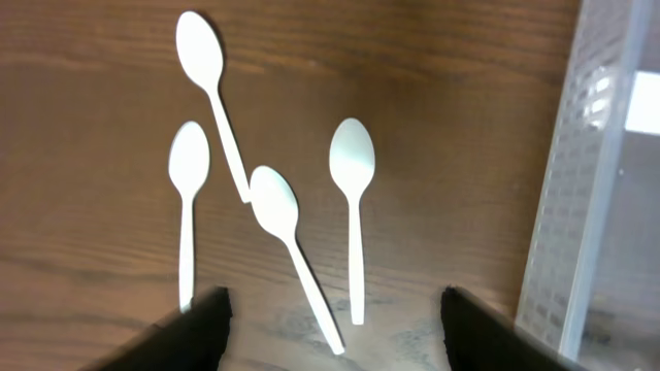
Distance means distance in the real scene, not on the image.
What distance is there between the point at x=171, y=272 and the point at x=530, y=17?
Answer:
I get 14.5 in.
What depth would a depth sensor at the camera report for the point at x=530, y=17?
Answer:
The camera is 10.4 in from the point at x=530, y=17.
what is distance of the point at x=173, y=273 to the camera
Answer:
Estimated at 11.7 in.
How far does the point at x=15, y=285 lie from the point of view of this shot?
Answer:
Roughly 12.4 in.
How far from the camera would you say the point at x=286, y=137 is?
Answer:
About 11.3 in from the camera.
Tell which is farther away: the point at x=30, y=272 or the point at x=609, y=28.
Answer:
The more distant is the point at x=30, y=272.
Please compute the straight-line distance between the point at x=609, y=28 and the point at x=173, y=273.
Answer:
~16.1 in
